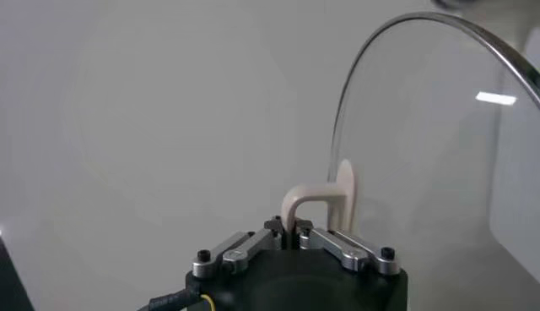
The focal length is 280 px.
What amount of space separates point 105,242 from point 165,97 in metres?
0.47

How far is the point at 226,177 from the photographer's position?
2.240 ft

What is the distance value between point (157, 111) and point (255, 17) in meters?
0.32

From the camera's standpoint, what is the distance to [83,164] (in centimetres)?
74.0

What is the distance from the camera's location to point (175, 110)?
0.66 metres

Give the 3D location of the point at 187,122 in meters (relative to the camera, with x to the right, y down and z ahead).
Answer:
(-0.203, -0.086, 0.660)

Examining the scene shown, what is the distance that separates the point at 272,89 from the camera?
60.5 centimetres

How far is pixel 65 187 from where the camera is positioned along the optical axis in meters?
0.77

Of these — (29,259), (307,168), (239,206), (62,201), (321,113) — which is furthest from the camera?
(29,259)

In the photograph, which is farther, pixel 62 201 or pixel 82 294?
pixel 82 294

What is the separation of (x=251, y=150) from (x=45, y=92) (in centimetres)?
56.3

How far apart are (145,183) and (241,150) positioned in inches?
11.08

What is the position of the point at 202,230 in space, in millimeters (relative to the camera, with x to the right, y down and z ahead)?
(-185, 189, 726)

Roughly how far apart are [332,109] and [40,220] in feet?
2.93

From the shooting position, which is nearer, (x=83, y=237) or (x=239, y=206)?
(x=239, y=206)

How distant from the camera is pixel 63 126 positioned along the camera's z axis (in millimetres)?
733

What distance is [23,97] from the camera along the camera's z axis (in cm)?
73.1

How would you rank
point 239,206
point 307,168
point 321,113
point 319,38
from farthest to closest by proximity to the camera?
point 239,206, point 307,168, point 321,113, point 319,38

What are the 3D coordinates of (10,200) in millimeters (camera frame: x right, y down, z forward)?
(-782, 127, 819)

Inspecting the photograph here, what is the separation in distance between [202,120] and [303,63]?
26.5 centimetres

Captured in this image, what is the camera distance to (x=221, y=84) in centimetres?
61.7

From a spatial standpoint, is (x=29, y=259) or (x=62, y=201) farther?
(x=29, y=259)

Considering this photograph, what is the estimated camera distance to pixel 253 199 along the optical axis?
695mm
